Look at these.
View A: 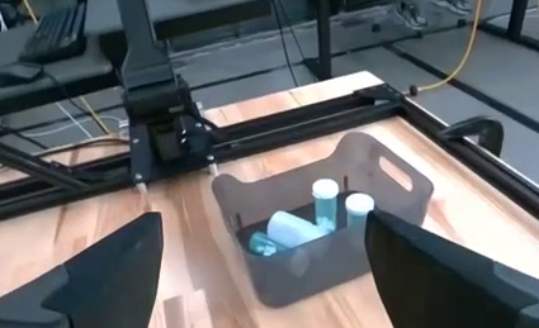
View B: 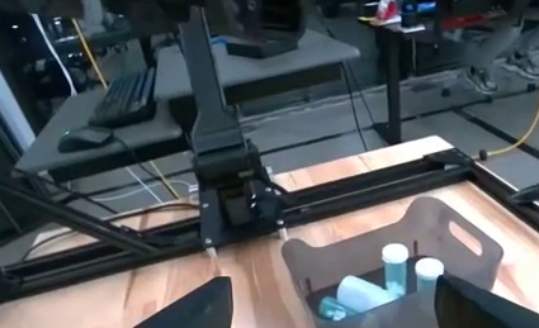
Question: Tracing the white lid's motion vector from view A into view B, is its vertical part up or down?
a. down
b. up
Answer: a. down

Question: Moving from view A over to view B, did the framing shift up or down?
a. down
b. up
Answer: b. up

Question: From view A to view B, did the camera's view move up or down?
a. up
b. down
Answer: a. up

